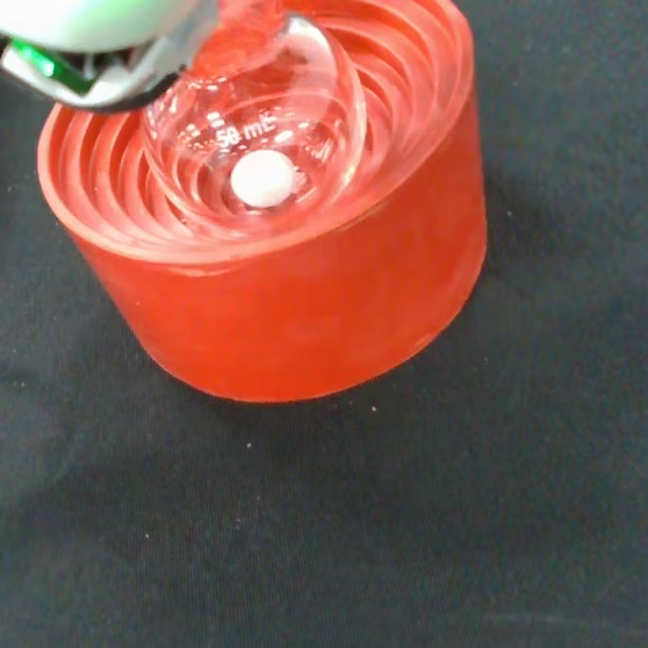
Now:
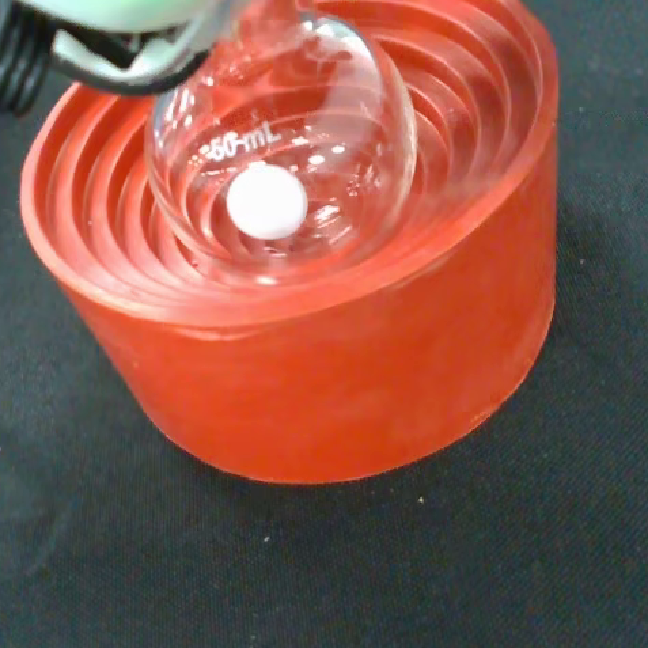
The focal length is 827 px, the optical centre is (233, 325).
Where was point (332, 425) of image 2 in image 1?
[299, 347]
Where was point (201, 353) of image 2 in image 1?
[191, 287]
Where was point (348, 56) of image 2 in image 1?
[306, 44]
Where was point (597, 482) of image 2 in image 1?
[514, 389]
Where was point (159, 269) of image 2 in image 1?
[155, 225]
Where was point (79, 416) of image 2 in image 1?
[89, 355]
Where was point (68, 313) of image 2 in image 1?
[76, 270]
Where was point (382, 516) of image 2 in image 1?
[342, 423]
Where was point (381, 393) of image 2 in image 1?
[337, 318]
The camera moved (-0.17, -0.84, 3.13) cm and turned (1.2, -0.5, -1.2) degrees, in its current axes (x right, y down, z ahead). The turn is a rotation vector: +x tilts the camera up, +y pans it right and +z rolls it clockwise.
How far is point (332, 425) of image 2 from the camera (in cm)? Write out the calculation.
In image 1: (299, 347)
Lens distortion: small
Corrected for the turn = (299, 347) rotated by (-1.2, 0.5, 1.2) degrees = (306, 366)
Parallax in y = 366 - 425 = -59 px
Pixels from centre = 366 - 325 = 41 px
Depth = (focal length * move down - pixels from centre * move ahead) / parallax = (827 * (-0.84) - 41 * 3.13) / (-59) = (-694.68 - 128.33) / (-59) = -823.01 / (-59) = 13.9 cm
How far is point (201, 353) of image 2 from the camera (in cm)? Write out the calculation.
In image 1: (191, 287)
Lens distortion: small
Corrected for the turn = (191, 287) rotated by (-1.2, 0.5, 1.2) degrees = (199, 304)
Parallax in y = 304 - 353 = -49 px
Pixels from centre = 304 - 325 = -21 px
Depth = (focal length * move down - pixels from centre * move ahead) / parallax = (827 * (-0.84) - (-21) * 3.13) / (-49) = (-694.68 - (-65.73)) / (-49) = -628.95 / (-49) = 12.8 cm
